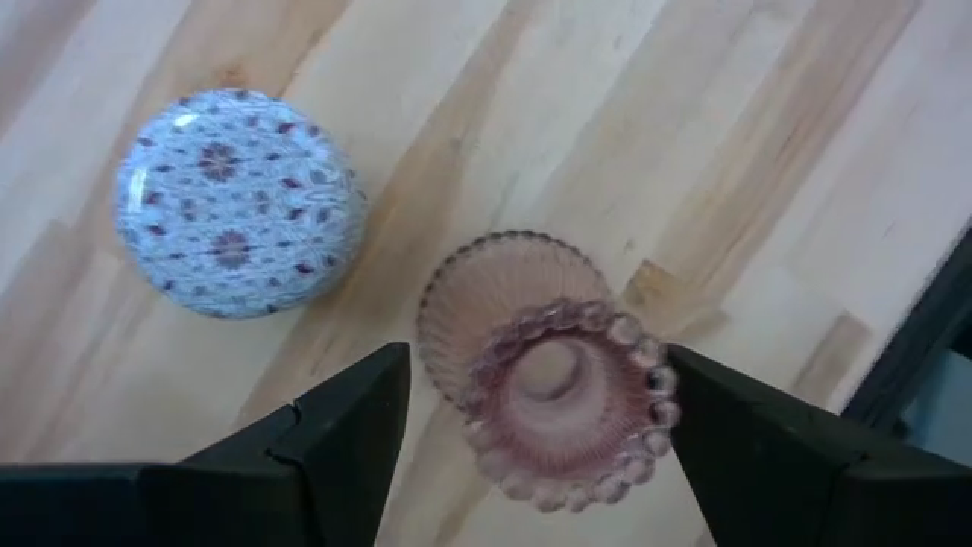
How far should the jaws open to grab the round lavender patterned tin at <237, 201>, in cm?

about 6.3 centimetres

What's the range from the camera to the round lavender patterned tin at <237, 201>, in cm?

about 12.7 centimetres

